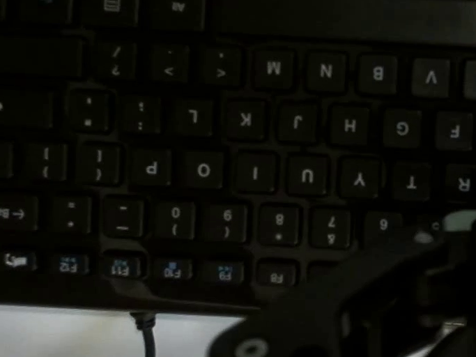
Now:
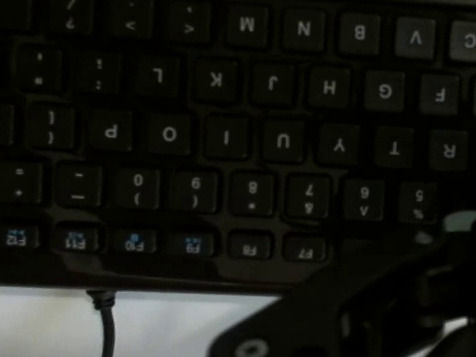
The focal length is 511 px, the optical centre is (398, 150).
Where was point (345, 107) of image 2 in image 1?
[364, 143]
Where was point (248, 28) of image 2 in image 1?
[274, 72]
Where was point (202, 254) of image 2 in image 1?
[233, 281]
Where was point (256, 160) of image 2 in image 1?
[282, 193]
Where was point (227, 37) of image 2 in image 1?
[255, 80]
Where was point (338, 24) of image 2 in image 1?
[358, 66]
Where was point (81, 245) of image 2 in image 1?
[125, 271]
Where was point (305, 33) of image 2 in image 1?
[327, 74]
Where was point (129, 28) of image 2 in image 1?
[168, 74]
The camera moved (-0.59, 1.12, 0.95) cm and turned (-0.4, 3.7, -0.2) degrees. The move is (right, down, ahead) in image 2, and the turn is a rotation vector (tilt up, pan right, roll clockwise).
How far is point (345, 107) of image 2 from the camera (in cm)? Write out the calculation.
In image 1: (364, 143)
Lens distortion: small
Without the rotation = (364, 143) rotated by (0.4, -3.7, 0.2) degrees = (331, 139)
Parallax in y = 139 - 107 = 32 px
Pixels from centre = 139 - 150 = -11 px
Depth = (focal length * move down - pixels from centre * move ahead) / parallax = (511 * 1.12 - (-11) * 0.95) / 32 = (572.32 - (-10.45)) / 32 = 582.77 / 32 = 18.2 cm
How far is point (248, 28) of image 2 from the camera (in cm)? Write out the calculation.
In image 1: (274, 72)
Lens distortion: small
Without the rotation = (274, 72) rotated by (0.4, -3.7, 0.2) degrees = (239, 66)
Parallax in y = 66 - 28 = 38 px
Pixels from centre = 66 - 150 = -84 px
Depth = (focal length * move down - pixels from centre * move ahead) / parallax = (511 * 1.12 - (-84) * 0.95) / 38 = (572.32 - (-79.8)) / 38 = 652.12 / 38 = 17.2 cm
